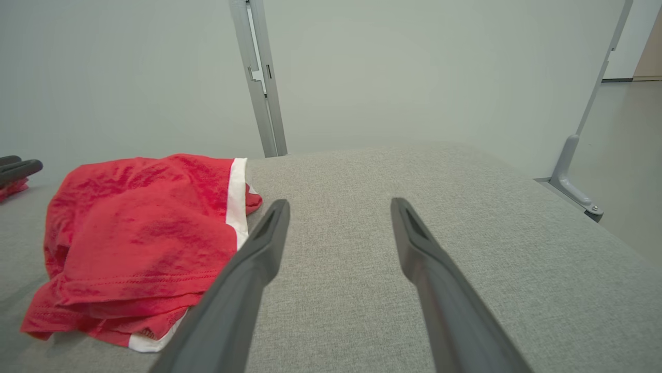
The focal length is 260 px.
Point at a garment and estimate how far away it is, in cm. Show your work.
Location: (139, 227)
Edge pixels: (130, 348), (154, 159)
Size in the image = √((154 - 130)² + (348 - 159)²) = 191 px
True size ≈ 16.3 cm
Distance = focal length × true size / size in the image = 260 × 16.3 / 191 = 22.2 cm
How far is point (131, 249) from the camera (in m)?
0.196
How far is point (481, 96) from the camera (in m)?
0.715
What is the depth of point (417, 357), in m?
0.179
